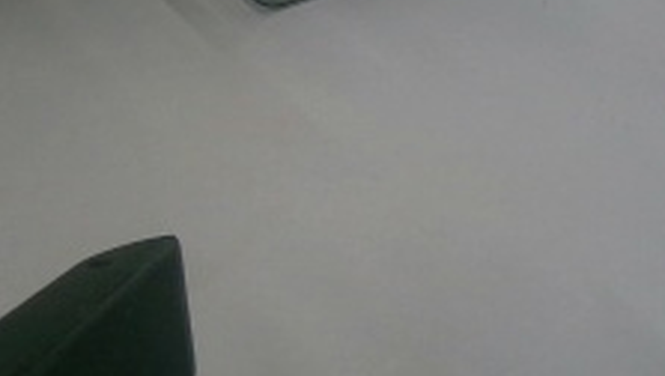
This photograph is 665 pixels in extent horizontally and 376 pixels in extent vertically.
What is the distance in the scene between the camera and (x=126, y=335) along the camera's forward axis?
0.247ft

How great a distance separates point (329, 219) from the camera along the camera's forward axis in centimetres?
19.7

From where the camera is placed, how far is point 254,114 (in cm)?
23.2

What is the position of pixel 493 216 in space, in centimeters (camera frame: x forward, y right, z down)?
(19.5, 5.0, 0.9)

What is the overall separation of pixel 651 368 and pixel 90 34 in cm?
23.3

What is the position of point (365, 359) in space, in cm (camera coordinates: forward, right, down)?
(16.3, 0.9, 4.3)

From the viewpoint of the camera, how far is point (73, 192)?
0.21 m

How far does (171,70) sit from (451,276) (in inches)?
5.31

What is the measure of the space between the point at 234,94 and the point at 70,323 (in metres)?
0.18

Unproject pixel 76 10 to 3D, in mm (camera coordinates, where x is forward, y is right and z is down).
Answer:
(283, -101, -71)

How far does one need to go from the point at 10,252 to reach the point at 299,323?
0.277 ft

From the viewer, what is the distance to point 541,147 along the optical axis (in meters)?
0.22

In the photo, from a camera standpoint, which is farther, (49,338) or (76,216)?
(76,216)

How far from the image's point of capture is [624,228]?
0.618 ft

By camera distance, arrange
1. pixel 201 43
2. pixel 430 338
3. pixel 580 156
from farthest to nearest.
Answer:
pixel 201 43
pixel 580 156
pixel 430 338

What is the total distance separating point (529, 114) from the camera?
0.23 meters

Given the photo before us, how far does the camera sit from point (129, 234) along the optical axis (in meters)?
0.20

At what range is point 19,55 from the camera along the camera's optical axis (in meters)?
0.26

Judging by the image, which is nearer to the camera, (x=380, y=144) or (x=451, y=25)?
(x=380, y=144)

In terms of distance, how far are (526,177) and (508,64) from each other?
0.06 meters

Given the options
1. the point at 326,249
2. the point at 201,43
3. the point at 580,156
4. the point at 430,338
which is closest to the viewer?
the point at 430,338

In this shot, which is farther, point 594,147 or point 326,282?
point 594,147

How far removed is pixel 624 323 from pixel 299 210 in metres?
0.10
